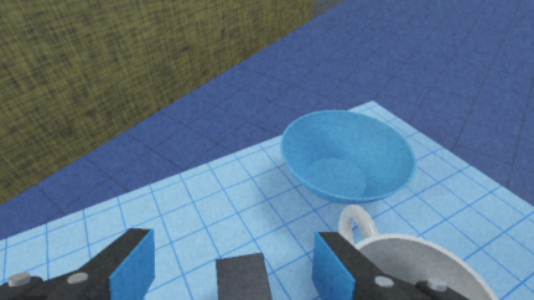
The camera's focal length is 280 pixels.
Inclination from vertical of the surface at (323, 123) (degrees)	29 degrees
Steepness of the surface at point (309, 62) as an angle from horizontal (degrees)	0 degrees
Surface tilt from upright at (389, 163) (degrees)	34 degrees
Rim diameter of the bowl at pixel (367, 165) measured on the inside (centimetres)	11.5 centimeters
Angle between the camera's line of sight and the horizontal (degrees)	43 degrees
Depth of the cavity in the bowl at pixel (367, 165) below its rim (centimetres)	4.2 centimeters
